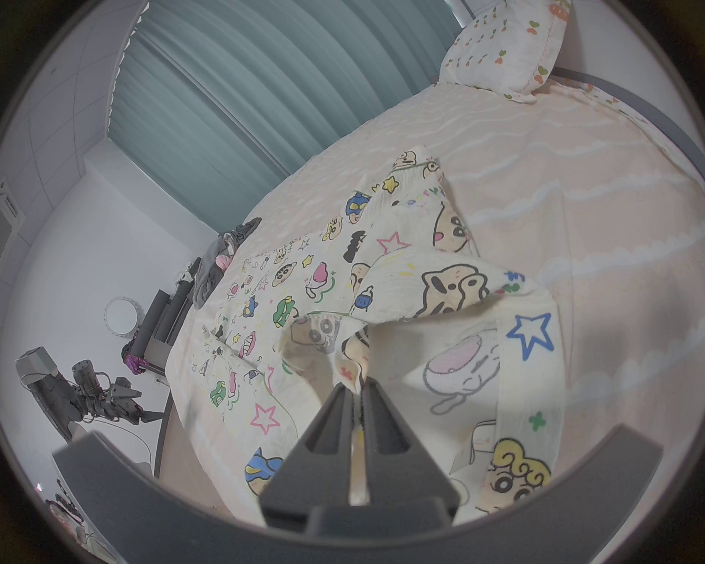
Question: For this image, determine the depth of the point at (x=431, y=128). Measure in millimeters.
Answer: approx. 318 millimeters

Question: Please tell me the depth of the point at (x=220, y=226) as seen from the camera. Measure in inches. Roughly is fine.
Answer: approx. 86 inches

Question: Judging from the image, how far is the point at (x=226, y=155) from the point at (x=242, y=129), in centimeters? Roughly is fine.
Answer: approx. 34 centimeters

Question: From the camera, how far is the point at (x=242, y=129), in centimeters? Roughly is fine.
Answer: approx. 115 centimeters

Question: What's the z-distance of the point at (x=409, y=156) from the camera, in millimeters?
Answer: approx. 237 millimeters

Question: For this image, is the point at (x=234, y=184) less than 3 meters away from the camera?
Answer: yes

